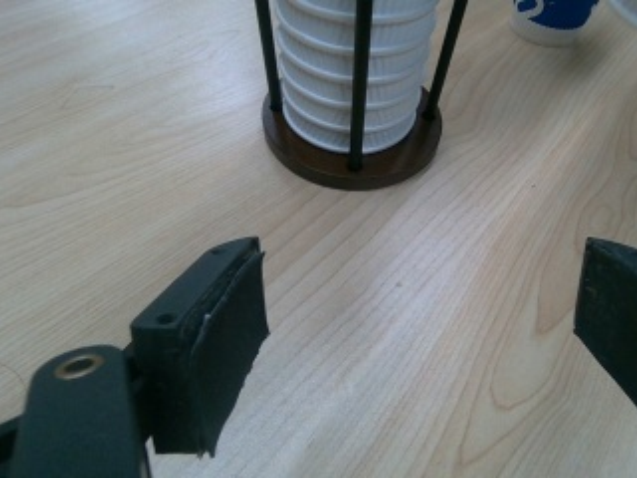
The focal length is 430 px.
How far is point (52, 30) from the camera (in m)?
0.291
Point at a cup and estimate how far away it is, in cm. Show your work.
Location: (560, 24)
Endpoints: (510, 22), (586, 22)
Apparent size = 586 − 510 = 76 px
Real size ≈ 5.8 cm
Depth = focal length × real size / apparent size = 430 × 5.8 / 76 = 32.8 cm
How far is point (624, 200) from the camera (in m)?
0.257
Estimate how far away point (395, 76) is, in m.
0.204
